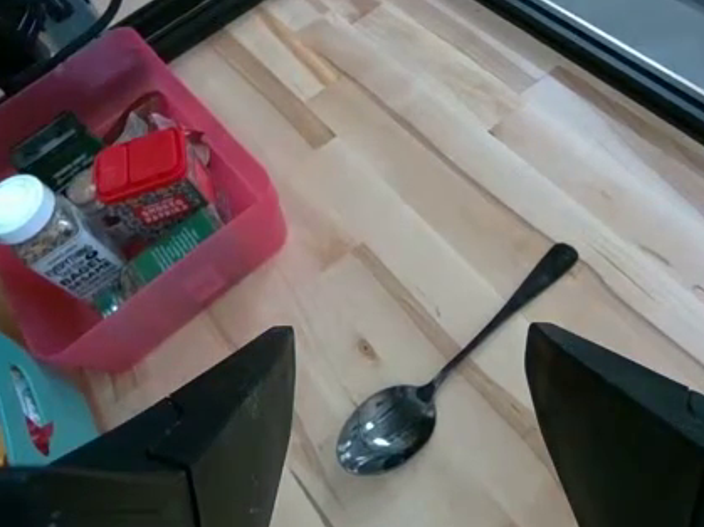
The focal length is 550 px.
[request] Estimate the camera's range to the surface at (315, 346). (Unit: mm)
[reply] Approx. 379 mm.
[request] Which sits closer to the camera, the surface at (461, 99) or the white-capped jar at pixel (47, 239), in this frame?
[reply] The white-capped jar at pixel (47, 239).
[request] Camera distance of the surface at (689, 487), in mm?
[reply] Approx. 63 mm.
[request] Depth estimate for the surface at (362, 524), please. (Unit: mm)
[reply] Approx. 321 mm.
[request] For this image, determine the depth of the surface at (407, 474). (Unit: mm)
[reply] Approx. 328 mm.
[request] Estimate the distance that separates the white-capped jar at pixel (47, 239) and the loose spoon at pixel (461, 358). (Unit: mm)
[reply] Approx. 278 mm.
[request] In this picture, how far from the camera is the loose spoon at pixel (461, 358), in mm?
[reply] Approx. 351 mm.
